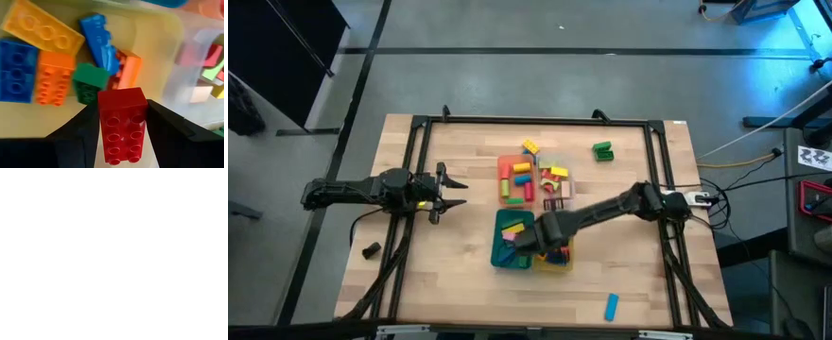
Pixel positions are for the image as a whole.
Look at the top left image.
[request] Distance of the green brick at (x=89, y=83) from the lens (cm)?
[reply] Around 13.3 centimetres.
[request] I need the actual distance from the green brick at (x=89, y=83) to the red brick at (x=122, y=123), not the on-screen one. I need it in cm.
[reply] Looks like 4.9 centimetres.
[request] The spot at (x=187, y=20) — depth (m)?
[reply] It's 0.183 metres away.
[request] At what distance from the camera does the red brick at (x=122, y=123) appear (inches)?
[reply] 4.0 inches or so.
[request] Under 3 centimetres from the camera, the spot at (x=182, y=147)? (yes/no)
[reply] no
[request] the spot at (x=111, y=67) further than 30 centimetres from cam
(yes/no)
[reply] no
